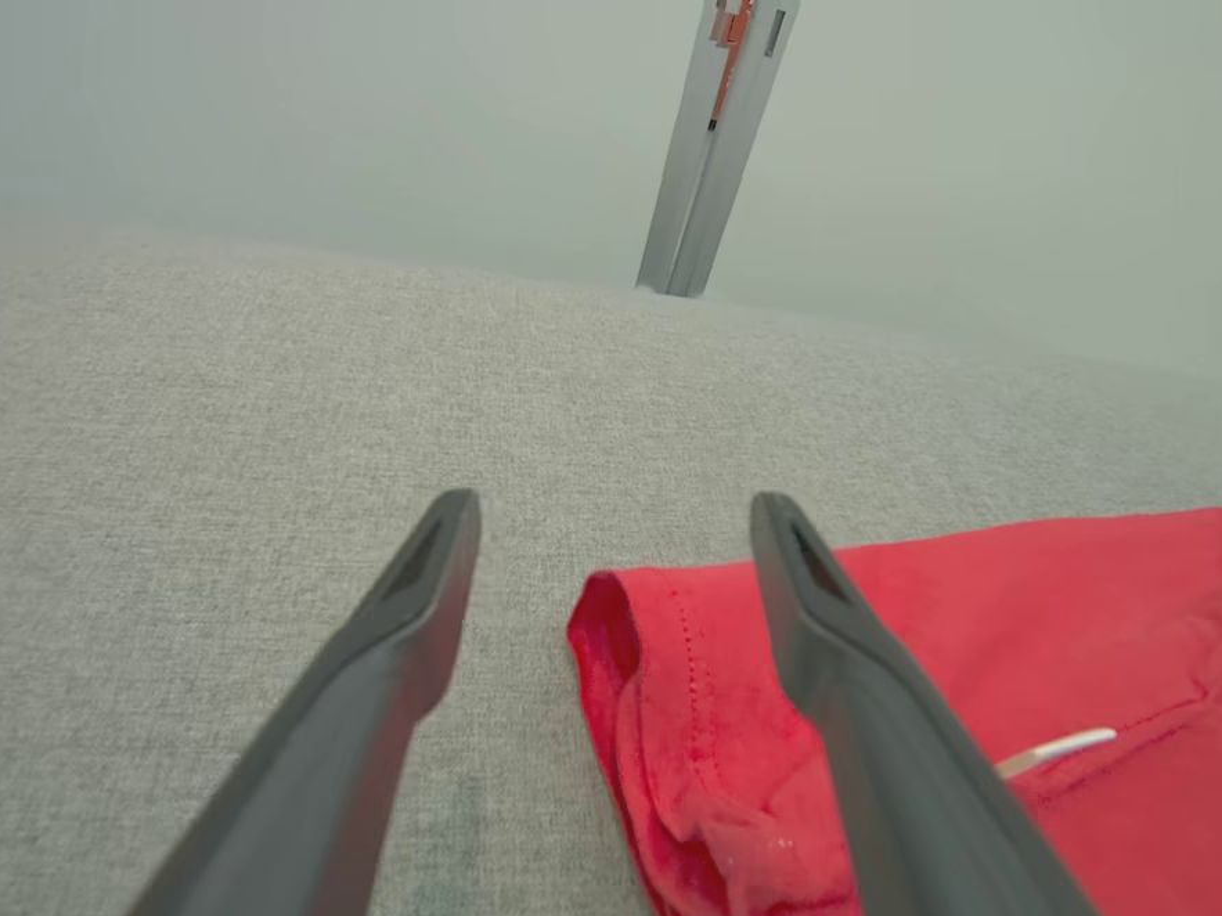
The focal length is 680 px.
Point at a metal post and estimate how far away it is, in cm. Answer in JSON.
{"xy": [713, 154], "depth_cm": 62.9}
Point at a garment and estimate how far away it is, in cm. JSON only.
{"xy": [1092, 652], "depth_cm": 21.3}
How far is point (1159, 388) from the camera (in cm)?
44.4
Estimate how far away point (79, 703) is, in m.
0.15
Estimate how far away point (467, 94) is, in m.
0.57
